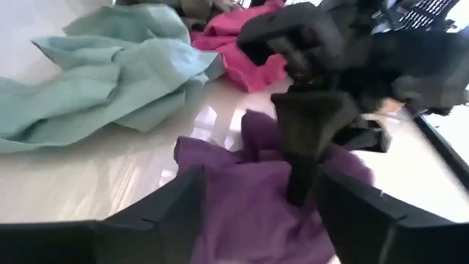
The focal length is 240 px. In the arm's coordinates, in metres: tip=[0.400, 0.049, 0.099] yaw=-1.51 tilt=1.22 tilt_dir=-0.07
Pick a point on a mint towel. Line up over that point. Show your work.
Mint towel: at (135, 73)
Going straight down, the gripper lands at: (205, 255)
Gap right in the picture ≈ -0.094 m
Gap up in the picture ≈ 0.131 m
Picture right, in the arm's axes = (cos(yaw), sin(yaw)) = (cos(-1.51), sin(-1.51)) = (0.061, -0.998)
Picture up, in the arm's axes = (-sin(yaw), cos(yaw)) = (0.998, 0.061)
Move = gap right * picture right + gap up * picture up = -0.094 * (0.061, -0.998) + 0.131 * (0.998, 0.061) = (0.125, 0.102) m
Goal = tip + move = (0.400, 0.049) + (0.125, 0.102) = (0.525, 0.151) m
Length of the move = sqrt(0.125^2 + 0.102^2) = 0.161 m
Lined up to begin with (within 0.02 m)? 0.161 >= 0.02, so no
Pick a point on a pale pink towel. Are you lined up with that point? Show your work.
Pale pink towel: at (254, 77)
Going straight down, the gripper lands at: (205, 255)
Gap right in the picture ≈ 0.041 m
Gap up in the picture ≈ 0.246 m
Picture right, in the arm's axes = (cos(yaw), sin(yaw)) = (cos(-1.51), sin(-1.51)) = (0.061, -0.998)
Picture up, in the arm's axes = (-sin(yaw), cos(yaw)) = (0.998, 0.061)
Move = gap right * picture right + gap up * picture up = 0.041 * (0.061, -0.998) + 0.246 * (0.998, 0.061) = (0.248, -0.026) m
Goal = tip + move = (0.400, 0.049) + (0.248, -0.026) = (0.648, 0.023) m
Length of the move = sqrt(0.248^2 + (-0.026)^2) = 0.249 m
Lined up (within 0.02 m)? 0.249 >= 0.02, so no
